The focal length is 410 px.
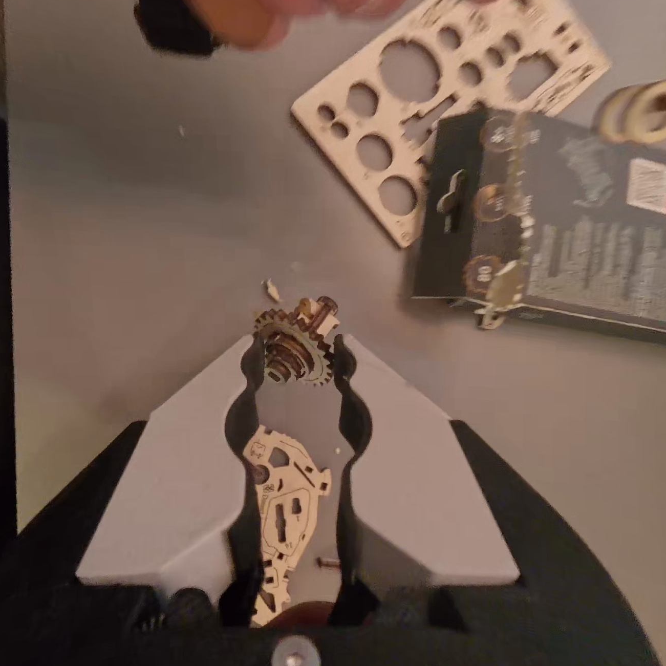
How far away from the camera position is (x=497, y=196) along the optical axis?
209 millimetres

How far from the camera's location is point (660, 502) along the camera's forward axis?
24.6cm

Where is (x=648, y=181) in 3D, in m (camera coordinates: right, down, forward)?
(0.158, -0.074, 0.234)

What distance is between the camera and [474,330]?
9.09 inches

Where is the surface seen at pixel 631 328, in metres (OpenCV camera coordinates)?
(0.153, 0.000, 0.229)

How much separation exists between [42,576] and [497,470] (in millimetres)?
81

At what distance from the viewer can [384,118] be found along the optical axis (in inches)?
8.96

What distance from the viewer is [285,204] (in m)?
0.21

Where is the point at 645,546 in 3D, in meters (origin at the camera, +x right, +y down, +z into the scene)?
(0.177, 0.125, 0.240)

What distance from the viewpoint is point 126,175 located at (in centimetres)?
19.5

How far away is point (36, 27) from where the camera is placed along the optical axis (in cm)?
19.3

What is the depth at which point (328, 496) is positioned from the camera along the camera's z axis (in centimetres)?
20.0

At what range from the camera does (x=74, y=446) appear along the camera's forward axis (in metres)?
0.17

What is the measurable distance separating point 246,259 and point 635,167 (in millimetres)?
201
